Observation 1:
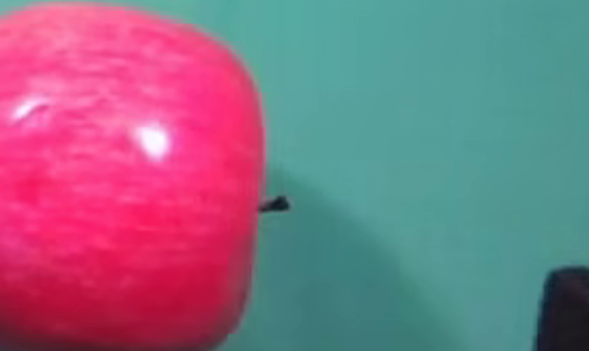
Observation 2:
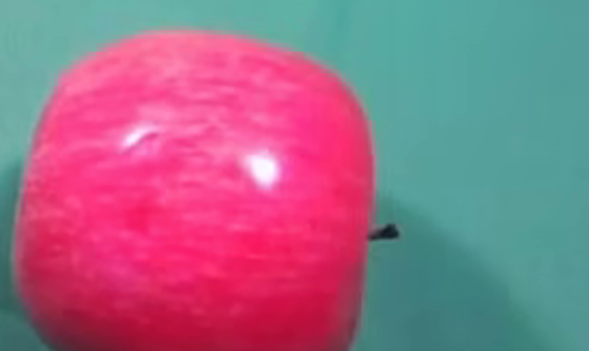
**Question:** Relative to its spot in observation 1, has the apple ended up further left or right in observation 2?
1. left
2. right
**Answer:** 2.

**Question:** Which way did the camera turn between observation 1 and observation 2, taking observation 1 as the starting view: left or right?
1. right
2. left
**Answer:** 2.

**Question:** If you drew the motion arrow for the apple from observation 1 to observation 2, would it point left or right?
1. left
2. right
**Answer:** 2.

